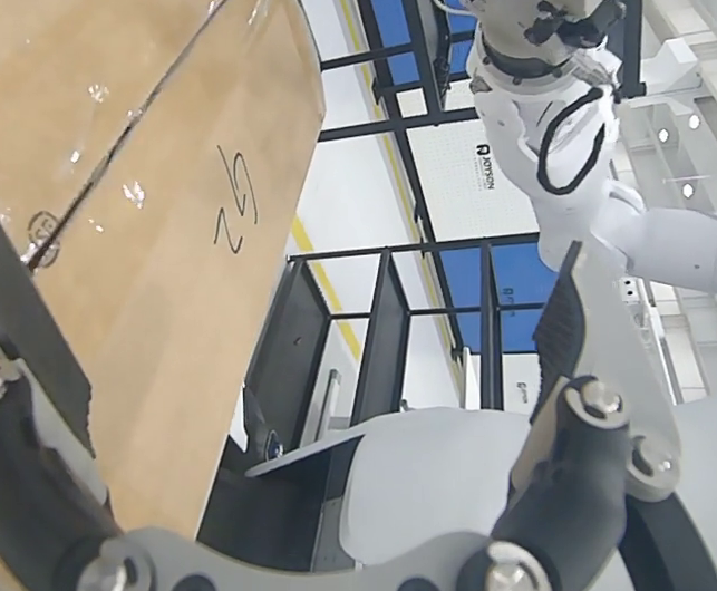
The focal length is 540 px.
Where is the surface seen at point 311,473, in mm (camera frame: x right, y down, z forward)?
(-68, 252, 792)

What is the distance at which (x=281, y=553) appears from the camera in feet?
2.472

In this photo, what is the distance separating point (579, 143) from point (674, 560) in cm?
33.9

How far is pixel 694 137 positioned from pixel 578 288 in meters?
5.502

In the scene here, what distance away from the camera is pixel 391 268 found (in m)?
1.865

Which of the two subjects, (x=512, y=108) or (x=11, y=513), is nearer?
(x=11, y=513)

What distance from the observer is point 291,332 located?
1933 mm

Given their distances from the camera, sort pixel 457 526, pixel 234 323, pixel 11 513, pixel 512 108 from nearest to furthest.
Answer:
pixel 11 513
pixel 234 323
pixel 512 108
pixel 457 526

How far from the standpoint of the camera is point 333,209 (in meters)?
2.660

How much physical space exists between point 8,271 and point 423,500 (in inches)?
20.69

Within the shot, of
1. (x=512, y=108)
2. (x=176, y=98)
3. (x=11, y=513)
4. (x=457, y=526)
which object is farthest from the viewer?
(x=457, y=526)

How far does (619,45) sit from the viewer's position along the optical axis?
89.1cm

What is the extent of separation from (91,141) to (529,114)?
0.982 feet

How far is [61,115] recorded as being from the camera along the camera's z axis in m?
0.137

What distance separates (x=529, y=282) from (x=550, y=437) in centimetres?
390.4

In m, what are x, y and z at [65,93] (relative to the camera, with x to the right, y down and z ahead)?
(-0.083, -0.057, 0.138)

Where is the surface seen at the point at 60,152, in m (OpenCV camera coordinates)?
(-0.082, -0.039, 0.137)

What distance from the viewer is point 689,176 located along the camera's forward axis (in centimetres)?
459.4

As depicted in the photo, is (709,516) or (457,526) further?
(457,526)

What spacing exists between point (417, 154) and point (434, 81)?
2.722 metres

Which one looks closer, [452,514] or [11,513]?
[11,513]

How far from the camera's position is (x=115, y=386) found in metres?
0.159

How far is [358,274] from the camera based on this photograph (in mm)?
2706
